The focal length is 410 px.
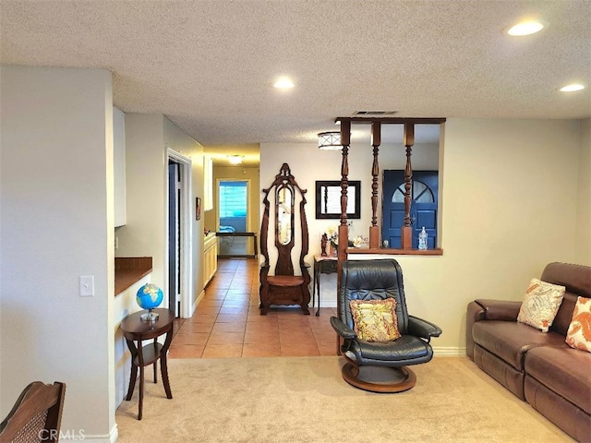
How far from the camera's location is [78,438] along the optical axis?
2.59 metres

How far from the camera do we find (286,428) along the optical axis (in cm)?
281

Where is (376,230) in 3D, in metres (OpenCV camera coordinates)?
(0.85, 0.09, 4.24)

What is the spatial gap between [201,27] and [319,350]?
3.42m

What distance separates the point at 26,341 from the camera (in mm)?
2521

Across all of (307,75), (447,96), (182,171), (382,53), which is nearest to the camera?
(382,53)

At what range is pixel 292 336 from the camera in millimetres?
4785

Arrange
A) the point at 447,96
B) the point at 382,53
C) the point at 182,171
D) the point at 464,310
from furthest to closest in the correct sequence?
the point at 182,171 > the point at 464,310 > the point at 447,96 > the point at 382,53

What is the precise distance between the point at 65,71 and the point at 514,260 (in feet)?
14.1

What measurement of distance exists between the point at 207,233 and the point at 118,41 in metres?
6.17

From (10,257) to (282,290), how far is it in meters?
3.65

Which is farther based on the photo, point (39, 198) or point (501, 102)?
point (501, 102)

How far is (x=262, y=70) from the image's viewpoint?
101 inches

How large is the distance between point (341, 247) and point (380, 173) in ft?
7.68

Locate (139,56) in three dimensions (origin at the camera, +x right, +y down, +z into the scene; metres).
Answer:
(-0.89, -0.95, 2.33)

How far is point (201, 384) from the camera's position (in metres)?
3.49

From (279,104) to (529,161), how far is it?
105 inches

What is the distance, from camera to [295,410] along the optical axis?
307 cm

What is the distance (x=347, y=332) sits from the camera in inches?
133

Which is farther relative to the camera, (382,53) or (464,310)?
(464,310)

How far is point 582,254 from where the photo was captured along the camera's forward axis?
4.14m

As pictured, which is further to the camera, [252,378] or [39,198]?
[252,378]

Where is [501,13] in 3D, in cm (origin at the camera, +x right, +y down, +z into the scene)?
(90, -91, 177)
